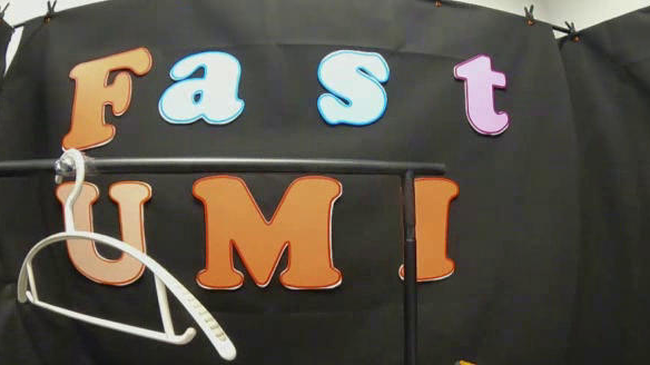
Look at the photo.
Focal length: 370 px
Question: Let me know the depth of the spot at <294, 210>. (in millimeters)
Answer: 912

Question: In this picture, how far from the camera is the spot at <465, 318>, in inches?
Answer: 36.6

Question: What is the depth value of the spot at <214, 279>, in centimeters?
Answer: 86.2

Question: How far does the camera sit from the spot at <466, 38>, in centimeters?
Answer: 106.8

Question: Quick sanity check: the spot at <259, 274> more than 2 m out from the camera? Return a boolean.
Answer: False

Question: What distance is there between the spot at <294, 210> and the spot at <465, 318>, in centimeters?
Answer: 62.6

